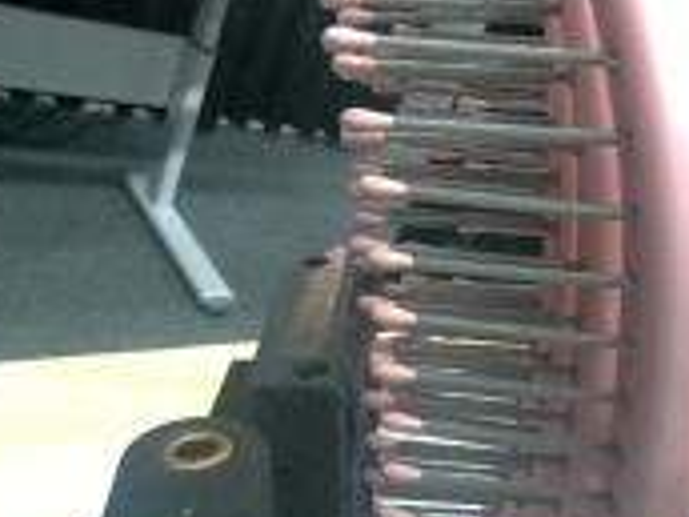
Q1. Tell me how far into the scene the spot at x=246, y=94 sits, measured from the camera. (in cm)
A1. Around 236.5 cm.

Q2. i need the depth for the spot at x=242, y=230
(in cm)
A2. Around 196.9 cm.

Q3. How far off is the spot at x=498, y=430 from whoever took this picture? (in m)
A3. Around 0.081 m.

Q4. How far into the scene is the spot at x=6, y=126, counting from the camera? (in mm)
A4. Around 2031 mm.

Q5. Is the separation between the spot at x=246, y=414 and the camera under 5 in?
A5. Yep.

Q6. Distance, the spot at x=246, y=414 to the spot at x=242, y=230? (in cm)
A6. Around 190.1 cm.

